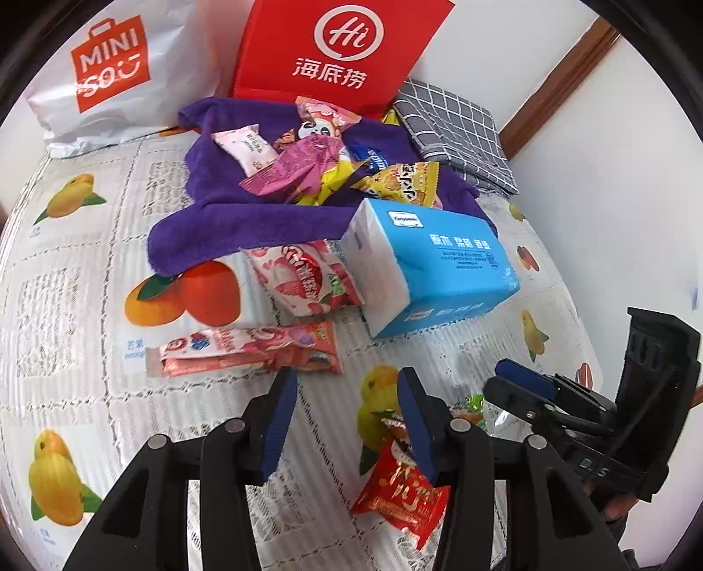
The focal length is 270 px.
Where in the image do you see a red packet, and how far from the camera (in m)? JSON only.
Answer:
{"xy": [400, 488], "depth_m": 0.131}

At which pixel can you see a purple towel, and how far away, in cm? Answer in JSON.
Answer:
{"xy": [247, 220], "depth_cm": 17.0}

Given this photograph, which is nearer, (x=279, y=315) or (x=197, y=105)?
(x=279, y=315)

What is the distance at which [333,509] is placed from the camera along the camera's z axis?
0.130m

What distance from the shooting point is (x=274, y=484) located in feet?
0.417

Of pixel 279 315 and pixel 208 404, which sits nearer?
pixel 208 404

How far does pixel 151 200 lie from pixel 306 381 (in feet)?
0.659

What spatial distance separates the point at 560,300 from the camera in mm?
384

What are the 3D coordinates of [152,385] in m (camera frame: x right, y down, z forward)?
(-0.115, 0.048, 0.124)

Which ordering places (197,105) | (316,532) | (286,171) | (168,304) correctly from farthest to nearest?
(197,105), (286,171), (168,304), (316,532)

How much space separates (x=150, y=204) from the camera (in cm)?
17.5

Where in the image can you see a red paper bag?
(339, 49)

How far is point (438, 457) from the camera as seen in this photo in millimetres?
67

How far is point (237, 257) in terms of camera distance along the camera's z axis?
0.189m

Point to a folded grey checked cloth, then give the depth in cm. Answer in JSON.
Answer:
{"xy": [458, 132], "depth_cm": 41.5}

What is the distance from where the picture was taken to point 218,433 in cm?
6.9

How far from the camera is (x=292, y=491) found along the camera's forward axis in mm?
128

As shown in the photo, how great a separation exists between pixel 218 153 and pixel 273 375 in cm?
20.3

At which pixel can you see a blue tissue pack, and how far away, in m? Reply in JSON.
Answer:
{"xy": [440, 273], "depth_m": 0.175}

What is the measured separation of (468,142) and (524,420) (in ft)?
1.708

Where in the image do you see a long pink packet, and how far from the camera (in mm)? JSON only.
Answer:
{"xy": [247, 352], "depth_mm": 131}

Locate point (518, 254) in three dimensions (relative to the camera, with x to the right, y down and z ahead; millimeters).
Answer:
(290, -85, 385)

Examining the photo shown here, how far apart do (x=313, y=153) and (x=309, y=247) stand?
72 millimetres
